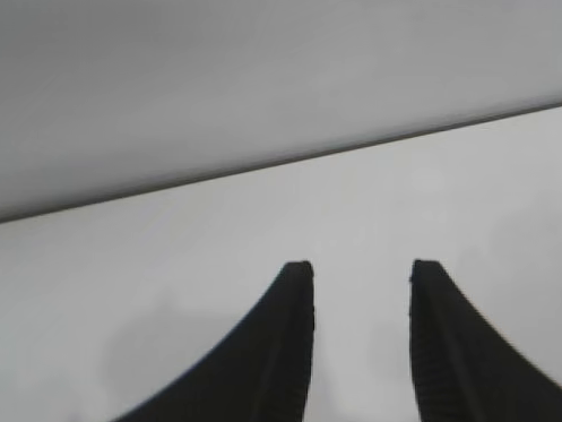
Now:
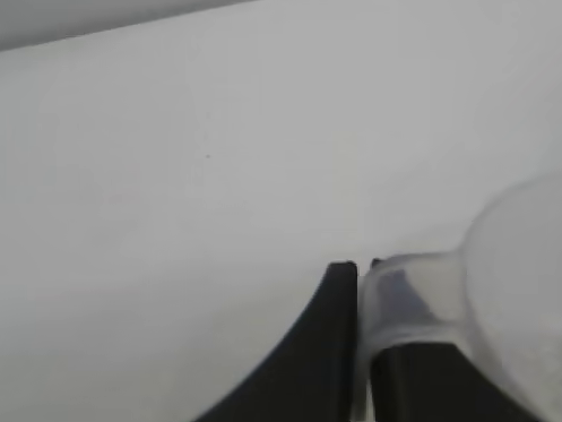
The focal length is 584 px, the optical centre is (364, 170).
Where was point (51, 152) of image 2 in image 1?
out of view
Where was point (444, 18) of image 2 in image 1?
[363, 232]
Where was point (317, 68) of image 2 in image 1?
[227, 292]
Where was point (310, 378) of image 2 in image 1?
on the gripper
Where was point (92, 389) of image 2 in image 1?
out of view
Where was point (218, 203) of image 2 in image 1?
out of view
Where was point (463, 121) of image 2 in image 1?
[357, 393]
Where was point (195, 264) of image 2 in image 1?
out of view
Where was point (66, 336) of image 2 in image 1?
out of view
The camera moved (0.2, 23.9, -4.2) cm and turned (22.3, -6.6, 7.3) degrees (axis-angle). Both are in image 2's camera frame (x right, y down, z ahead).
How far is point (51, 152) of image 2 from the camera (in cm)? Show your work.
Same point in image 1: out of view, so can't triangulate
Depth ~ 27.7 cm
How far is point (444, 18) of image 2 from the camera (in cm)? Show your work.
Same point in image 1: (363, 232)
Lens distortion: small
Corrected for the turn = (363, 232) rotated by (-22.3, 6.6, -7.3) degrees = (461, 481)
Parallax in y = 481 - 18 = 463 px
Pixels from centre = 481 - 170 = 311 px
Depth = (focal length * move down - pixels from centre * move ahead) / parallax = (584 * 23.9 - 311 * (-4.2)) / 463 = (13957.6 - (-1306.2)) / 463 = 15263.8 / 463 = 33.0 cm
